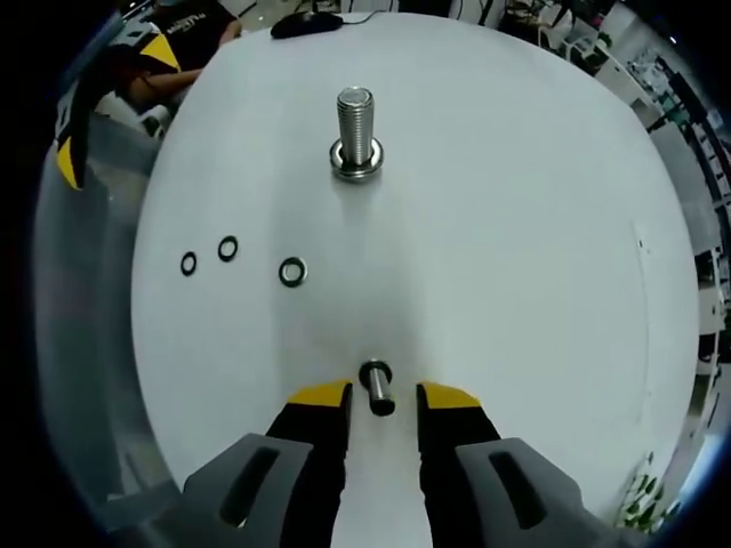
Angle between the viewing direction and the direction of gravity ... 11°
